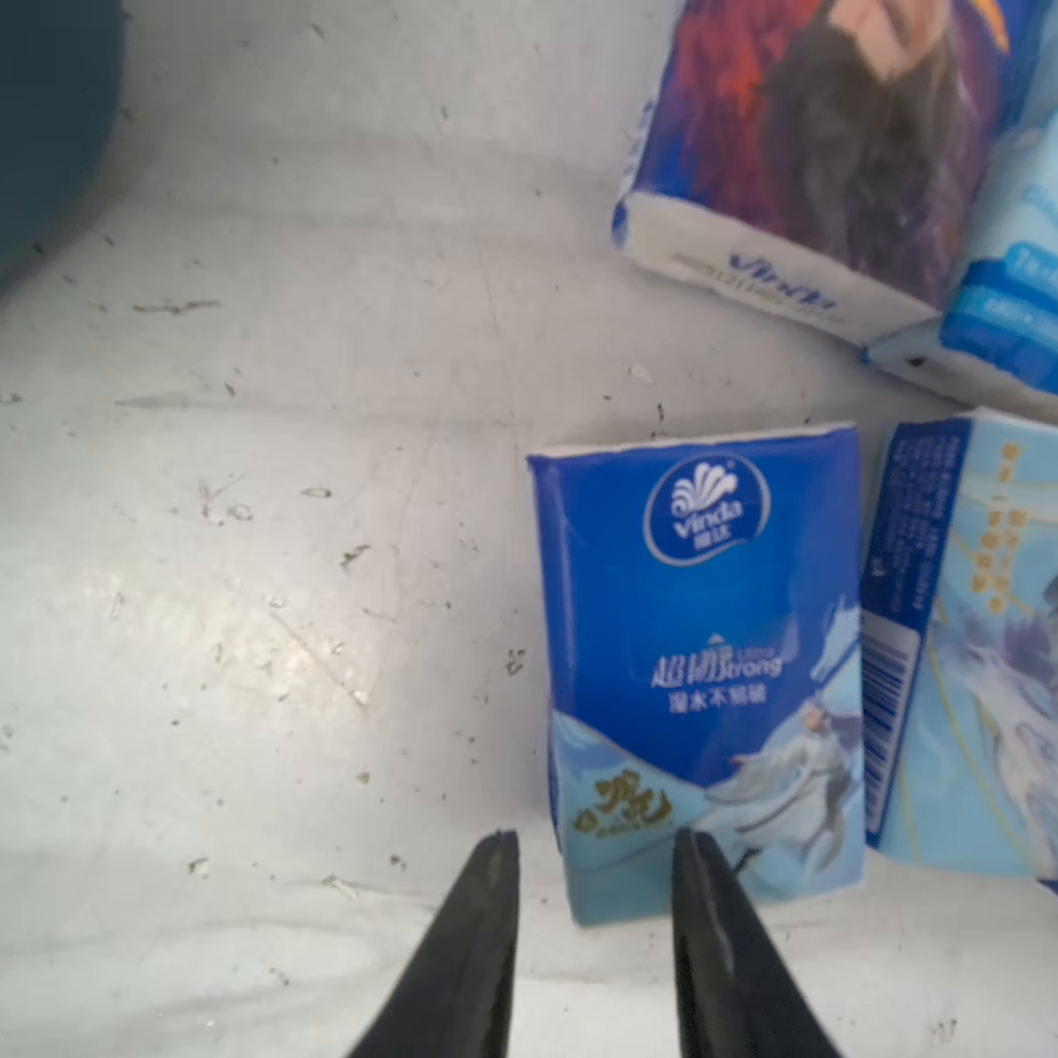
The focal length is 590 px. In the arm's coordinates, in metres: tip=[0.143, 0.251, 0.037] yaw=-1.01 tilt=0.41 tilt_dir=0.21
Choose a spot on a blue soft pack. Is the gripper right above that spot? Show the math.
Blue soft pack: pixel (697, 640)
Spot straight below the gripper: (602, 868)
Gap right in the picture ≈ 0.013 m
Gap up in the picture ≈ 0.036 m
Picture right, in the arm's axes = (cos(yaw), sin(yaw)) = (cos(-1.01), sin(-1.01)) = (0.532, -0.847)
Picture up, in the arm's axes = (-sin(yaw), cos(yaw)) = (0.847, 0.532)
Move = gap right × picture right + gap up × picture up = 0.013 × (0.532, -0.847) + 0.036 × (0.847, 0.532) = (0.037, 0.008) m
Target = tip + move = (0.143, 0.251) + (0.037, 0.008) = (0.180, 0.259) m
Distance to move = √(0.037² + 0.008²) = 0.038 m
Lined up (within 0.02 m)? 0.038 ≥ 0.02, so no
